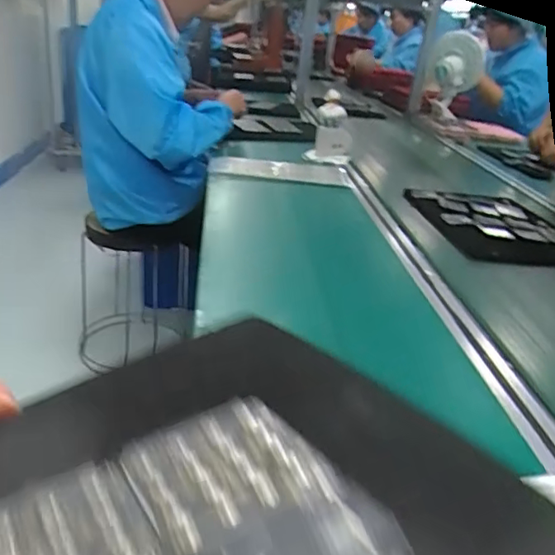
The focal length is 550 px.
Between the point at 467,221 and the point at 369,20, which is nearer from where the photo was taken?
the point at 467,221

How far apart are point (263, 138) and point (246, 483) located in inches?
48.64

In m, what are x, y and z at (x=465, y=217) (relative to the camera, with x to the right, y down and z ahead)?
(0.311, -0.099, 0.912)

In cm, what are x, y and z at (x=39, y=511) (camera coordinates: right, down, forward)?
(-7.0, 6.9, 16.3)

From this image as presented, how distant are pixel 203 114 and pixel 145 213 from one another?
34.1 centimetres

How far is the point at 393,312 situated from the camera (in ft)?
5.055

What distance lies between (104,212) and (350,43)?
1.348 meters

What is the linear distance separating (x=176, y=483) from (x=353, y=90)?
1.933 m

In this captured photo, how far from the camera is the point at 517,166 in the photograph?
4.183ft

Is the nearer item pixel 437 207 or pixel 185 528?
pixel 185 528

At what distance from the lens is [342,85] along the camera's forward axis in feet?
6.499

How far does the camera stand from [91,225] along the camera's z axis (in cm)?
152.5

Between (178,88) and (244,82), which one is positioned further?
(244,82)

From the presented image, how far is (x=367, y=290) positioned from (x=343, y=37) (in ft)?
3.971

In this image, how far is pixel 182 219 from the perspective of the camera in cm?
143.7

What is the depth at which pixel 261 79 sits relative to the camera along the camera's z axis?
1.802 meters

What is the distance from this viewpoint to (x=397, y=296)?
1.501m

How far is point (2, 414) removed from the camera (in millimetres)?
238

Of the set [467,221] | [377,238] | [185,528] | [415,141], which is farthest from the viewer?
[415,141]

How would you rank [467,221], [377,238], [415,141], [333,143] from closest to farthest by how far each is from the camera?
[467,221] → [333,143] → [377,238] → [415,141]

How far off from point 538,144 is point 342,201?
44.9 cm

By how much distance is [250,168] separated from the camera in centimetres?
117.3

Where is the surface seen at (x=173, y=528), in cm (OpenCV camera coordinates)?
(-2.9, 7.1, 15.4)
